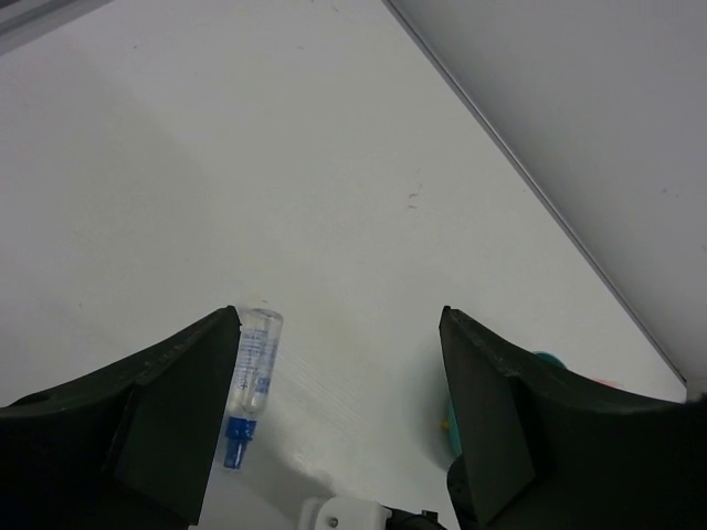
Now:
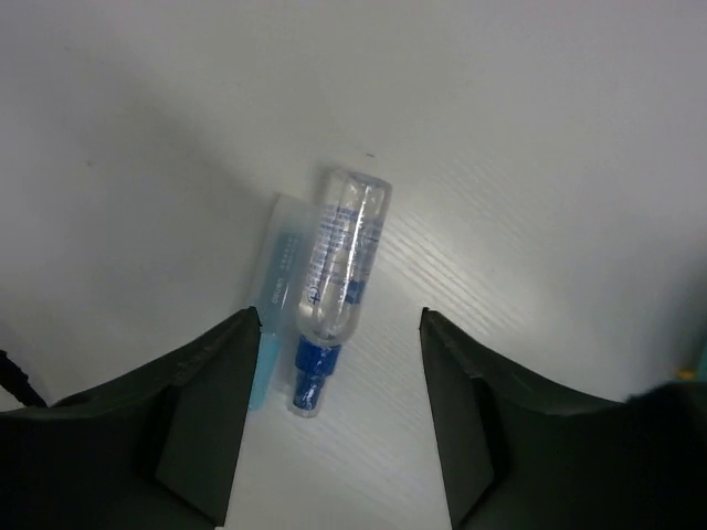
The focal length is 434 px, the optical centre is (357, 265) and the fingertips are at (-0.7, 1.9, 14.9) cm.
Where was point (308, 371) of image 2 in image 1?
[237, 437]
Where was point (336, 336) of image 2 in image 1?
[255, 412]
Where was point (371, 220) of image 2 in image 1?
[272, 339]
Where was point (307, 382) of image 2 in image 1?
[236, 445]
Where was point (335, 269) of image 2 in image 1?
[256, 366]
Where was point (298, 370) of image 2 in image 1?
[229, 439]
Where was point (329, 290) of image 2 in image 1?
[252, 380]
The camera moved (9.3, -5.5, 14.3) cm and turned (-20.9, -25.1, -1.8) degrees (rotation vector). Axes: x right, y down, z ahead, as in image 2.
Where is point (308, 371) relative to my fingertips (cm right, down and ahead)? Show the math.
In image 1: (237, 437)
Lens distortion: small
Without the rotation = (237, 437) rotated by (20.9, 25.1, 1.8) degrees = (432, 266)
Parallax in x = 432 - 308 = 124 px
Pixels from centre = 432 - 357 = 75 px
Depth = (focal length * move right - pixels from centre * move ahead) / parallax = (434 * 9.3 - 75 * 14.3) / 124 = (4036.2 - 1072.5) / 124 = 2963.7 / 124 = 23.9 cm
Right of the camera = (x - centre x) * depth / focal length = (308 - 357) * 23.9 / 434 = -2.7 cm
Down from the camera = (y - centre y) * depth / focal length = (371 - 265) * 23.9 / 434 = 5.8 cm
Offset = (right, down, depth) - fingertips = (-2.7, 5.8, 23.9) - (-0.7, 1.9, 14.9) = (-2.0, 3.9, 9.0) cm
If I closed now, would that point be between the fingertips? no
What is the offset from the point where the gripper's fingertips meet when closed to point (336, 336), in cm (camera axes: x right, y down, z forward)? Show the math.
In image 1: (255, 412)
Lens distortion: small
Without the rotation = (255, 412) rotated by (20.9, 25.1, 1.8) degrees = (449, 246)
Parallax in x = 449 - 336 = 113 px
Pixels from centre = 449 - 357 = 92 px
Depth = (focal length * move right - pixels from centre * move ahead) / parallax = (434 * 9.3 - 92 * 14.3) / 113 = (4036.2 - 1315.6) / 113 = 2720.6 / 113 = 24.1 cm
Right of the camera = (x - centre x) * depth / focal length = (336 - 357) * 24.1 / 434 = -1.2 cm
Down from the camera = (y - centre y) * depth / focal length = (336 - 265) * 24.1 / 434 = 3.9 cm
Offset = (right, down, depth) - fingertips = (-1.2, 3.9, 24.1) - (-0.7, 1.9, 14.9) = (-0.5, 2.0, 9.2) cm
If I closed now, would that point be between the fingertips? no
